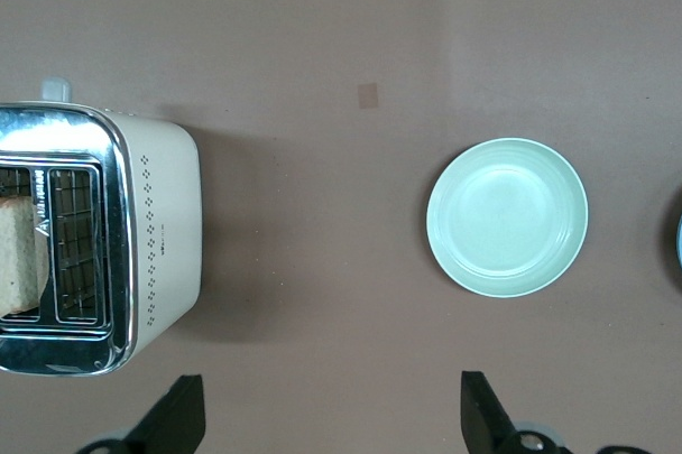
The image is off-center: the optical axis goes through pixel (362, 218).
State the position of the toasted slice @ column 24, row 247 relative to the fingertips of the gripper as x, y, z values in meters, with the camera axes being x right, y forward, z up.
(-0.289, 0.216, 0.037)
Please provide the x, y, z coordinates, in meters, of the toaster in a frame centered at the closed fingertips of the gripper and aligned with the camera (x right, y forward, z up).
(-0.206, 0.206, 0.096)
